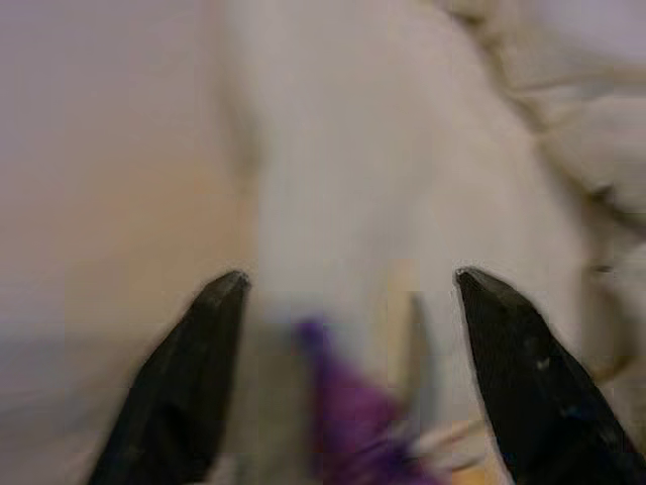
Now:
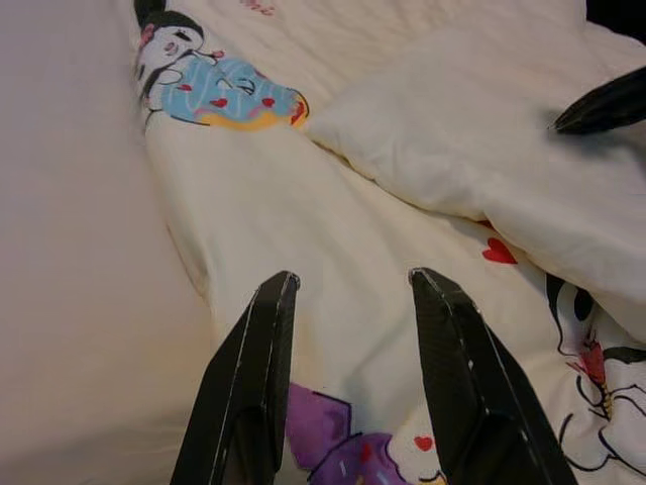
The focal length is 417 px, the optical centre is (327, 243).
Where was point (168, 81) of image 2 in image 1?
out of view
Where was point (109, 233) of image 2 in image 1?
[137, 80]
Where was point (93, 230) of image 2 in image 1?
[117, 70]
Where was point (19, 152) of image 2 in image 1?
out of view
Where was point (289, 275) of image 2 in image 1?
on the gripper
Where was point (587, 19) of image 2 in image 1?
out of view
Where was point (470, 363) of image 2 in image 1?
on the gripper
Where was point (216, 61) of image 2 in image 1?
out of view
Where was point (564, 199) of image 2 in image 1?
out of view
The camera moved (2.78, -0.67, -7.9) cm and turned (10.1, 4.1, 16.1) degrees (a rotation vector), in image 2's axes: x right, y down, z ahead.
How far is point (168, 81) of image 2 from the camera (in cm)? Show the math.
In image 1: out of view, so can't triangulate
Depth by eye ≈ 35.0 cm
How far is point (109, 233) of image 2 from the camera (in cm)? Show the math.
In image 1: (137, 80)
Lens distortion: small
Without the rotation = (137, 80) rotated by (-10.1, -4.1, -16.1) degrees = (81, 216)
Parallax in x = 81 − 109 = -28 px
Pixels from centre = 81 − 327 = -246 px
Depth = (focal length × move right − pixels from centre × move ahead) / parallax = (417 × 2.78 − (-246) × (-7.9)) / (-28) = (1159.26 − 1943.4) / (-28) = -784.14 / (-28) = 28.0 cm
